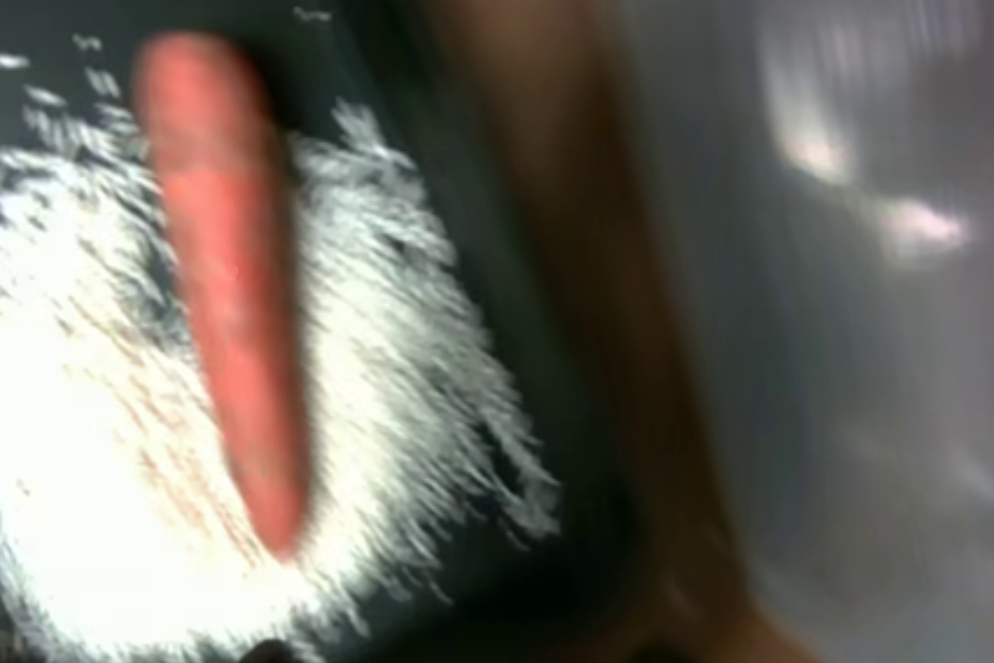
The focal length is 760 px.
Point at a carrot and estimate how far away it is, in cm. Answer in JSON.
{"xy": [201, 99], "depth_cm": 16.8}
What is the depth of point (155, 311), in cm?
20.1
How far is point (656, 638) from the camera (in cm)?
27.2
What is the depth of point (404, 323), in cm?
22.0
